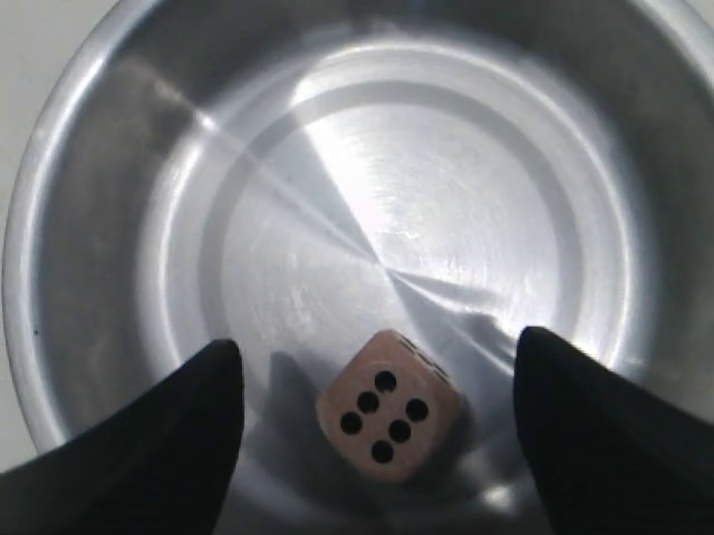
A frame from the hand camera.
Is the camera closer to point column 395, row 446 than to point column 547, row 339?

No.

From where this photo was taken, how far away is point column 691, row 122?

12.9 centimetres.

which one closer to camera, point column 64, row 164 or point column 162, row 356?

Point column 64, row 164.

What's the distance to point column 218, row 123 from the camera position?

17.5 centimetres.

Looking at this photo, what's the depth of point column 677, row 398?

13.3 centimetres.

